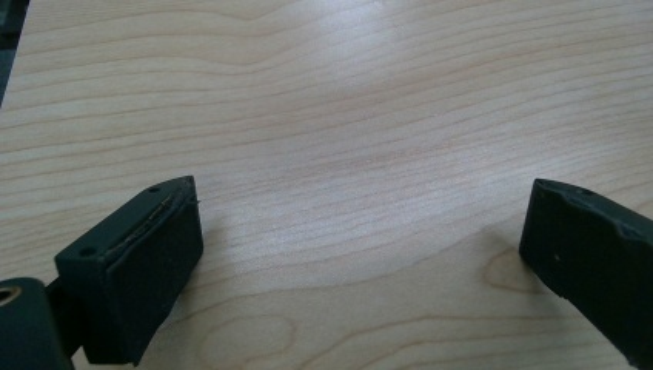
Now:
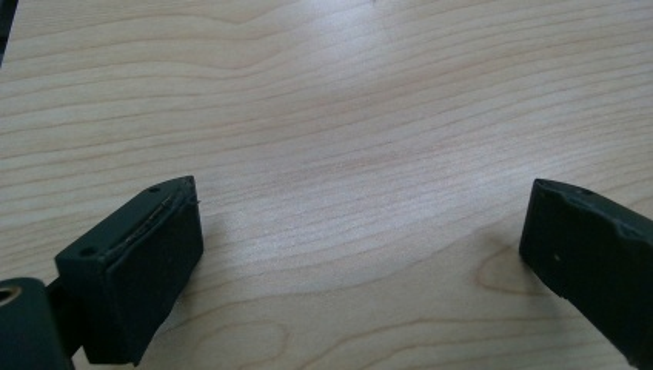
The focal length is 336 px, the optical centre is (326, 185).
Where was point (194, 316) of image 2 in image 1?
[202, 309]
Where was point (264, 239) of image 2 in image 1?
[272, 234]
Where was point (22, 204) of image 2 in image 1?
[34, 195]
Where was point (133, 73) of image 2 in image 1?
[143, 68]
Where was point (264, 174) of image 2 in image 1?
[272, 170]
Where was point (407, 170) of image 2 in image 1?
[415, 167]
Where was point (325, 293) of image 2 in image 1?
[333, 288]
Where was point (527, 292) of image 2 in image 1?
[534, 290]
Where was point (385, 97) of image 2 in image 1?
[394, 95]
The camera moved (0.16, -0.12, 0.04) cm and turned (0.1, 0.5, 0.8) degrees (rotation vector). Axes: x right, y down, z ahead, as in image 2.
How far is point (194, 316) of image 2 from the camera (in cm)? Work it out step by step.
Same point in image 1: (202, 309)
Lens distortion: small
Corrected for the turn = (202, 309) rotated by (-0.1, -0.5, -0.8) degrees = (200, 312)
Parallax in x = 200 - 194 = 6 px, too small to triangulate
Depth ≈ 9.0 cm
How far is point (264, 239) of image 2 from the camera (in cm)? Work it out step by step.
Same point in image 1: (272, 234)
Lens distortion: small
Corrected for the turn = (272, 234) rotated by (-0.1, -0.5, -0.8) degrees = (270, 235)
Parallax in x = 270 - 264 = 6 px, too small to triangulate
Depth ≈ 9.9 cm
